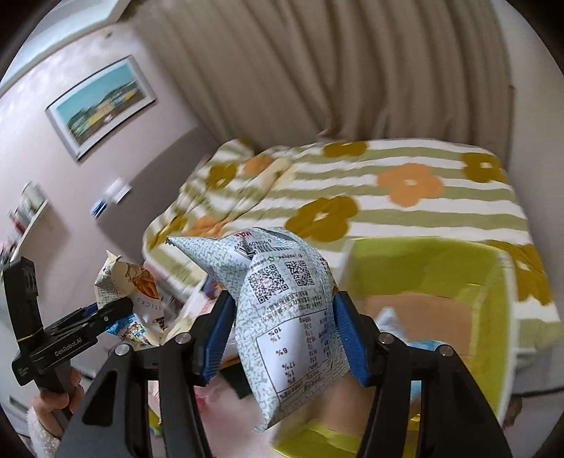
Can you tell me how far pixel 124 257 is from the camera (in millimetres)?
1163

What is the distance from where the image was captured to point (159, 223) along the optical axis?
1151 mm

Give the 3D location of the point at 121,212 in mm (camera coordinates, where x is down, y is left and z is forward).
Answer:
(-182, 1021, 1090)

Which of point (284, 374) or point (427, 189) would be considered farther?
point (427, 189)

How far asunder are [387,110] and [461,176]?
602mm

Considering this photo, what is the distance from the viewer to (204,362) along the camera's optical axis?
66mm

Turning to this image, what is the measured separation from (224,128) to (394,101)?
1209 millimetres

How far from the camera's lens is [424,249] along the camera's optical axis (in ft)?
0.86

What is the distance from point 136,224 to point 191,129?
0.87m

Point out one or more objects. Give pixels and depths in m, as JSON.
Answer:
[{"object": "box", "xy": [423, 268], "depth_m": 0.282}, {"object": "striped flowered quilt", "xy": [406, 186], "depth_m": 0.734}, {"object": "pale green speckled snack bag", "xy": [288, 313], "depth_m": 0.087}]

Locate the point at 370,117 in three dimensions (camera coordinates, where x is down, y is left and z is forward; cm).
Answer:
(-72.4, -51.6, 104.7)

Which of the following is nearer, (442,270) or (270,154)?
(442,270)

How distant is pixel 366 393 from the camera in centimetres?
24.1

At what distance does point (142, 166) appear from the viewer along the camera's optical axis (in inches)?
47.11

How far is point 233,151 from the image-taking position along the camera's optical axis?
1.34 meters

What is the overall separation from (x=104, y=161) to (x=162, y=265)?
0.87 metres

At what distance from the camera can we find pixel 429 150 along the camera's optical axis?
78.7cm

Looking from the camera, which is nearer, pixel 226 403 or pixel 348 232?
pixel 226 403
